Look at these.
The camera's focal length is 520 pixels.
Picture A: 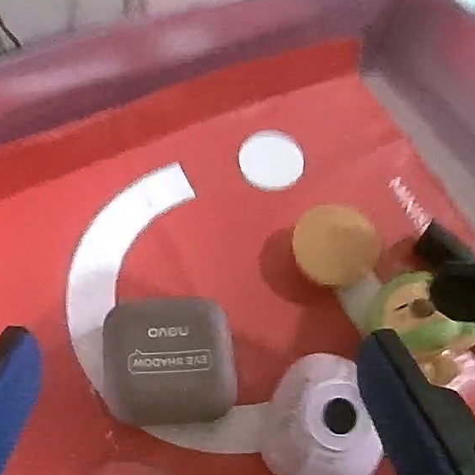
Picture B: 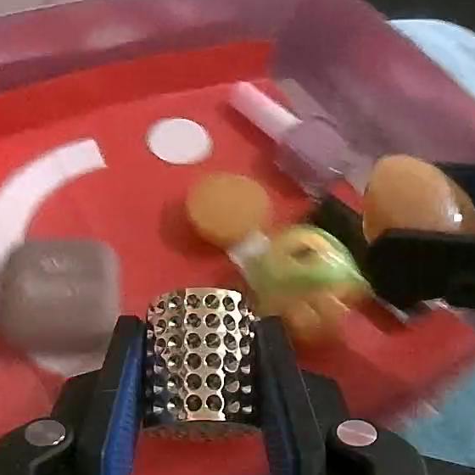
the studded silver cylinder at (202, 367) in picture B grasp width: 2 centimetres
